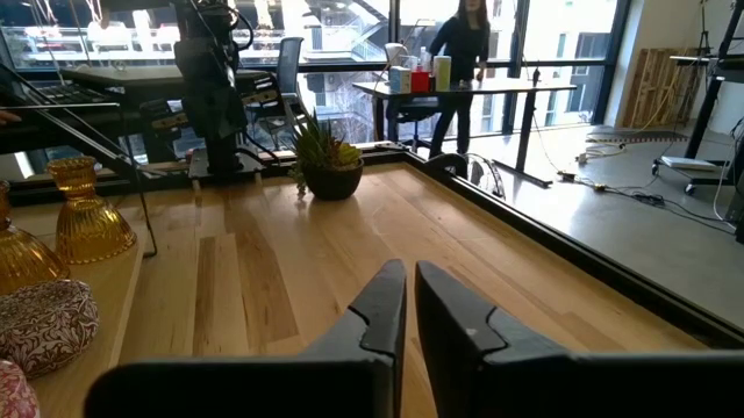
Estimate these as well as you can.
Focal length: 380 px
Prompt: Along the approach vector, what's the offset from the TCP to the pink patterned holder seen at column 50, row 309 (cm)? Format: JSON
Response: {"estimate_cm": 9.9}

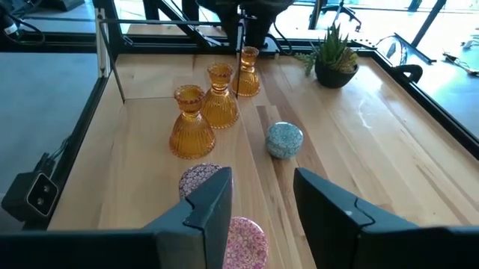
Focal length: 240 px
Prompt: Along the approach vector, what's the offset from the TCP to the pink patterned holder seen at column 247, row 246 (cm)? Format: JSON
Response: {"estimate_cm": 8.4}

